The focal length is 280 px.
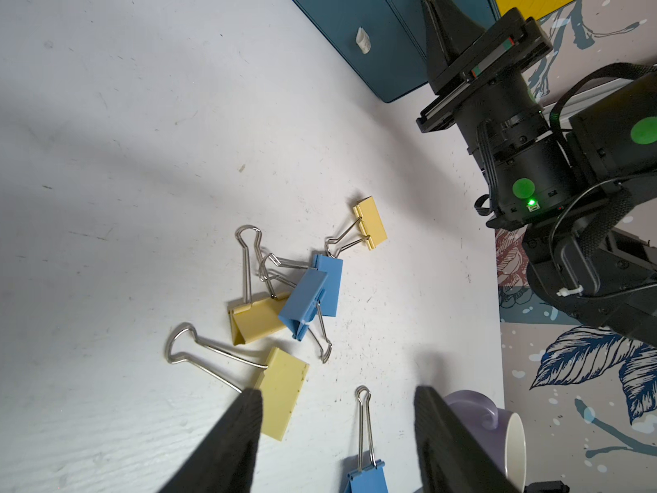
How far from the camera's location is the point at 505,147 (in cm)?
21.7

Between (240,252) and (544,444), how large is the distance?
792 millimetres

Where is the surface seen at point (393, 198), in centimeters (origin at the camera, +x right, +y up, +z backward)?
(9.0, 6.3, -37.8)

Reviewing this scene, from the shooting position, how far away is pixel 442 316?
44.5 centimetres

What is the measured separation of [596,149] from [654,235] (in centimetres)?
60.3

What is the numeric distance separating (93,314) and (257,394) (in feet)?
0.40

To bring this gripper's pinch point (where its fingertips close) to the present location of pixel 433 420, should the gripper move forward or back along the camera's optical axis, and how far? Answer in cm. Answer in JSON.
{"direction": "back", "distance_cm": 1.7}

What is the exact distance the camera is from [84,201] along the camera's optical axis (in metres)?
0.16

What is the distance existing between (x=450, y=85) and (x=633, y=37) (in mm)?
691

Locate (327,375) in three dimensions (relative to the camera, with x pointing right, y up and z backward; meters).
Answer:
(0.000, -0.114, -0.265)

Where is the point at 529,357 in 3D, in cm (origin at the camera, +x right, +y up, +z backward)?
(49.0, -25.2, -65.6)

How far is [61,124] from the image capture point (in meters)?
0.15

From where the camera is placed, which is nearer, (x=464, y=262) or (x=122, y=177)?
(x=122, y=177)

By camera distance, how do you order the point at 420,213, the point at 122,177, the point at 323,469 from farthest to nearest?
1. the point at 420,213
2. the point at 323,469
3. the point at 122,177

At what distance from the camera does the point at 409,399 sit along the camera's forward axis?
35.4cm

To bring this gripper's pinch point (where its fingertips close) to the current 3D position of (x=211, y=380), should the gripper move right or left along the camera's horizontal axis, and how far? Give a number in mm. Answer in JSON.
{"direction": "left", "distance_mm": 83}

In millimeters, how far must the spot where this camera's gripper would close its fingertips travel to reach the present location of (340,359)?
190

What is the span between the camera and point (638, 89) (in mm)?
168

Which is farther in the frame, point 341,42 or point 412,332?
point 412,332

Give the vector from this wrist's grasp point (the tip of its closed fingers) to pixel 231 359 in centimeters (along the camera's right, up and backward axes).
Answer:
(-7.4, -2.8, -10.8)

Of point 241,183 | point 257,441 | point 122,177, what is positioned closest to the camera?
point 257,441

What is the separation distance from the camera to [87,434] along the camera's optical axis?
0.491 ft

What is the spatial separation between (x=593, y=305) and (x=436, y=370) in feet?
0.80

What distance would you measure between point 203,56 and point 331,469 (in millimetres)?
345

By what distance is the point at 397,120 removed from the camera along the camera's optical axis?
407mm

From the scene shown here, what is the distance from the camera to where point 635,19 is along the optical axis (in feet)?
1.71

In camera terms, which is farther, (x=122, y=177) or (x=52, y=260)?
(x=122, y=177)
